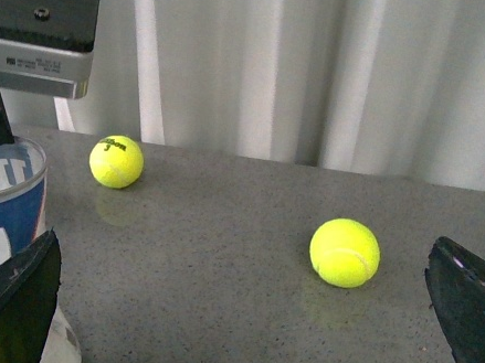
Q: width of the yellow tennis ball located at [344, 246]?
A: About 6.6 cm.
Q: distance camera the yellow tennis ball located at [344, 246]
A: About 42.2 cm.
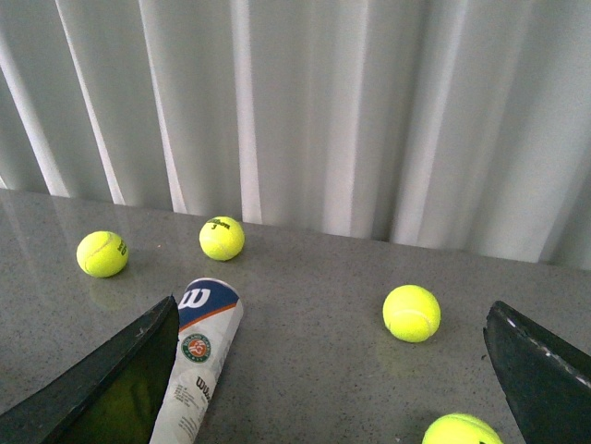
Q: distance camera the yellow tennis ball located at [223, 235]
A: About 56.0 cm.
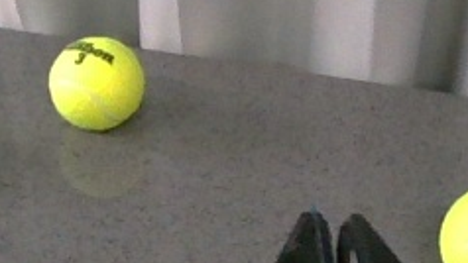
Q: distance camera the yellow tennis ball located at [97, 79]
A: About 55.7 cm.
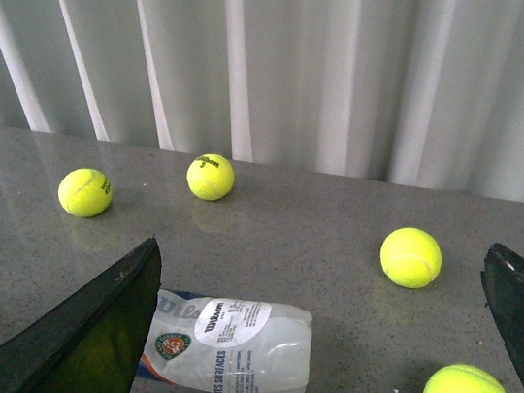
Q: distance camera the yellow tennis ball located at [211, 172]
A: About 55.7 cm.
